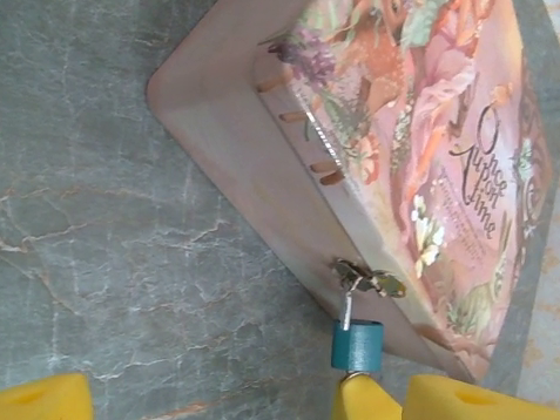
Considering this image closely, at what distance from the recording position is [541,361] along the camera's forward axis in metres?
0.69

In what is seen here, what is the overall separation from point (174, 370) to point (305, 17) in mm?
168

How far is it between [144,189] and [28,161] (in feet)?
0.17

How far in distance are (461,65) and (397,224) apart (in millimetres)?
93

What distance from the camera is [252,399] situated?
262 millimetres

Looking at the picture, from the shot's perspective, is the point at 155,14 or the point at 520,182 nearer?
the point at 155,14

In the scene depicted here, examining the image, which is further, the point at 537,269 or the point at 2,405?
the point at 537,269

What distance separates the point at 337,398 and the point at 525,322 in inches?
19.18

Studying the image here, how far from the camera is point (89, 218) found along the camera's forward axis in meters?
0.19

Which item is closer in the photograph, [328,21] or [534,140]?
[328,21]

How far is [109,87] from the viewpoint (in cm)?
19.0

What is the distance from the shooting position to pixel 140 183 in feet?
0.66

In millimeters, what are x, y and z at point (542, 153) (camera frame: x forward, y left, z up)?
(332, -179, 39)

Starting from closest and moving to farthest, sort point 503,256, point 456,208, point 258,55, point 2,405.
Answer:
point 2,405, point 258,55, point 456,208, point 503,256

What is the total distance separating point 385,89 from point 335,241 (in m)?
0.07

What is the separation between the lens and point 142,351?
0.680 ft

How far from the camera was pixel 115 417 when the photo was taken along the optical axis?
0.652 ft

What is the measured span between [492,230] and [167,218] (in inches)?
7.34

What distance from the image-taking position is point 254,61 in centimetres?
14.8

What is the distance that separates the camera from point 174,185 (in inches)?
8.49

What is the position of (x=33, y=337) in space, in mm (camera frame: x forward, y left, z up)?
(171, 97, -50)

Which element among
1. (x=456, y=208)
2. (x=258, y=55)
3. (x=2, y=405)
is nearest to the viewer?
(x=2, y=405)

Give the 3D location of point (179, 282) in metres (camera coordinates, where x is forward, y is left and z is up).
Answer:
(0.221, 0.049, -0.035)
